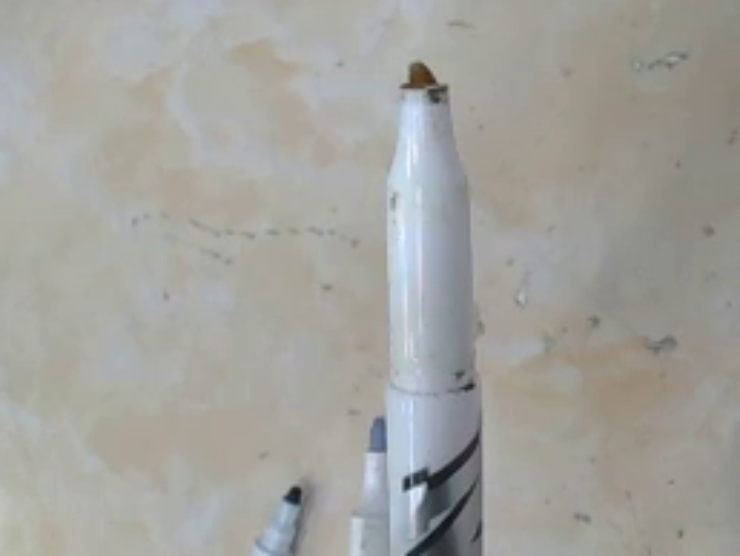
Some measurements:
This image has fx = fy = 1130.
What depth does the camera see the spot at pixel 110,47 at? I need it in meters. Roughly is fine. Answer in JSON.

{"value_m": 0.30}

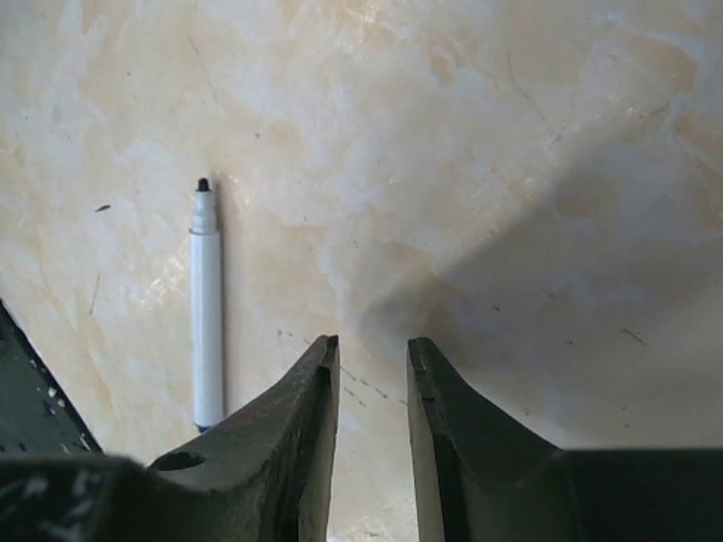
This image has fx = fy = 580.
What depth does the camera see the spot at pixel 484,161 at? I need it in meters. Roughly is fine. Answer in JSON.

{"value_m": 0.13}

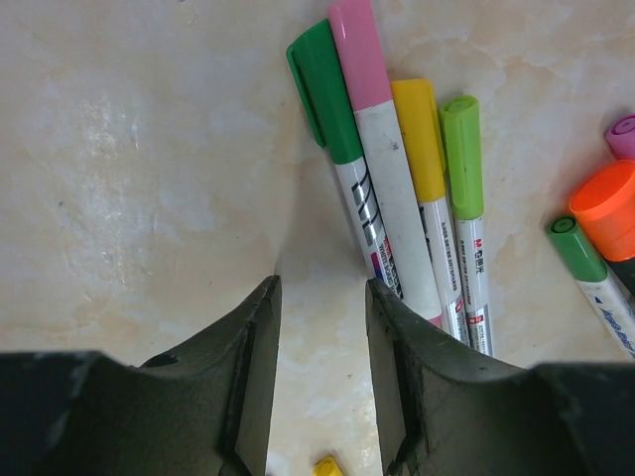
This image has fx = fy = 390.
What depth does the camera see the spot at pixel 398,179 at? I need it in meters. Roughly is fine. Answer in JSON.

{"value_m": 0.13}

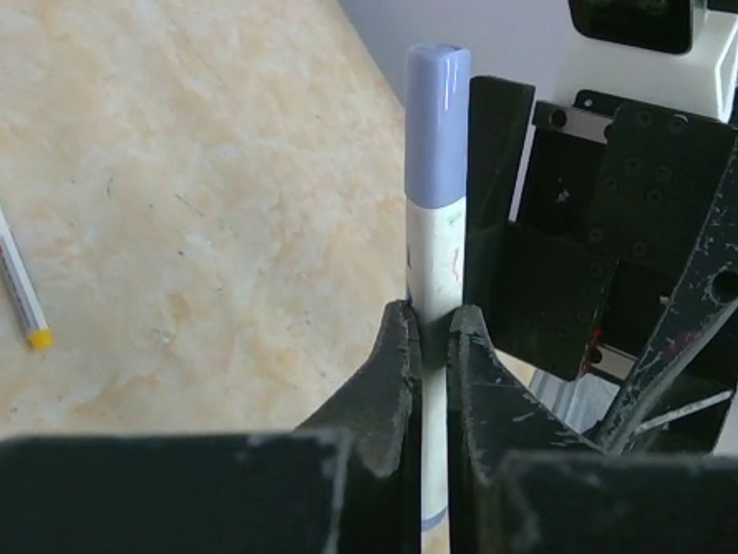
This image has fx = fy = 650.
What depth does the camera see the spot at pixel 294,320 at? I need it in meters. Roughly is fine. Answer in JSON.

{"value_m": 0.49}

